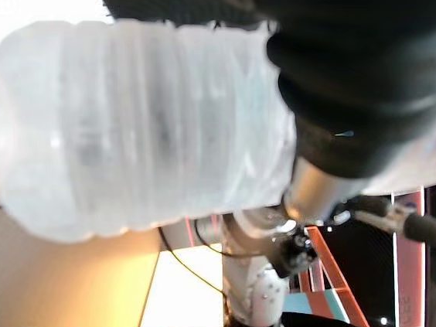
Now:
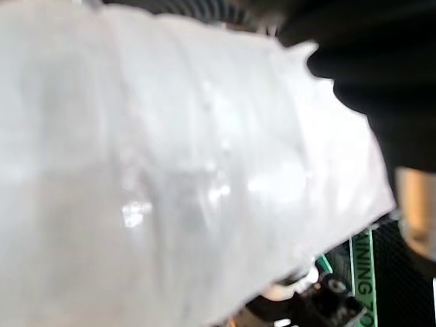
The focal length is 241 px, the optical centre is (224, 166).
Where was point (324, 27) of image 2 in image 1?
on the gripper
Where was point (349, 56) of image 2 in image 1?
on the gripper
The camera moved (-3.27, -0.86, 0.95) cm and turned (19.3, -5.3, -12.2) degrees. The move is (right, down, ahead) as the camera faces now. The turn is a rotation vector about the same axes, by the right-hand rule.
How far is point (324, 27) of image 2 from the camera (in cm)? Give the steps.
In image 1: it moves with the camera, so can't triangulate
Estimated depth ≈ 5.0 cm
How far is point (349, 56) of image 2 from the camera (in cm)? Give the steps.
In image 1: it moves with the camera, so can't triangulate
Estimated depth ≈ 5.0 cm
